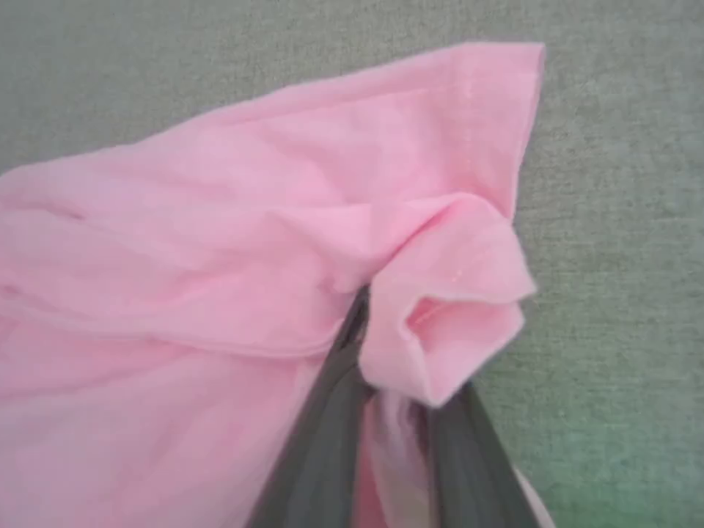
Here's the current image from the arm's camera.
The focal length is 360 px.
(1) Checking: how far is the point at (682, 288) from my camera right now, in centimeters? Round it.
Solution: It's about 7cm away.
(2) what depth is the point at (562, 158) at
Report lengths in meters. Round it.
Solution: About 0.09m from the camera.
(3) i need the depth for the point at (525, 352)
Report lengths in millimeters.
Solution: About 84mm from the camera.
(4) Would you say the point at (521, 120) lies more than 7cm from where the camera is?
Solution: Yep.
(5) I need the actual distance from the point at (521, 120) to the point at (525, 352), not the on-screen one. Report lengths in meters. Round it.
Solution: Looks like 0.06m.
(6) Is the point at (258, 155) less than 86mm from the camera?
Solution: Nope.
